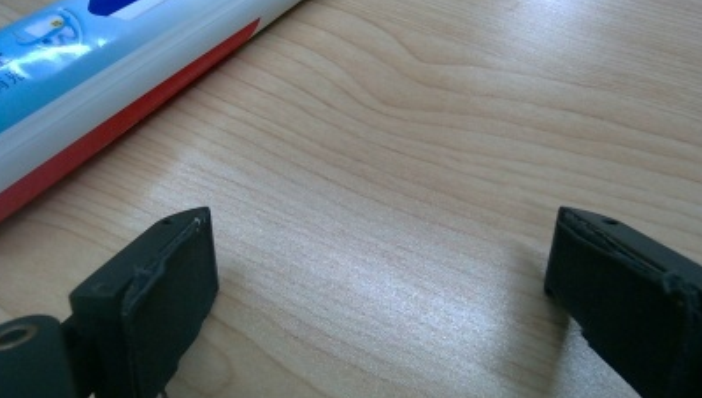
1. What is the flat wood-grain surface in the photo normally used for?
Putting things on
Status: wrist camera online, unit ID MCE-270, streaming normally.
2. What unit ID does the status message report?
The unit ID is MCE-270.
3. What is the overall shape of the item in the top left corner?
It is long and narrow with a straight edge.
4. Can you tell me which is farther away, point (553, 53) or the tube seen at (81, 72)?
Point (553, 53) is deeper.
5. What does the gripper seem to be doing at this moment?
It is held open over the surface with nothing between its jaws, perhaps getting ready to pick something up.
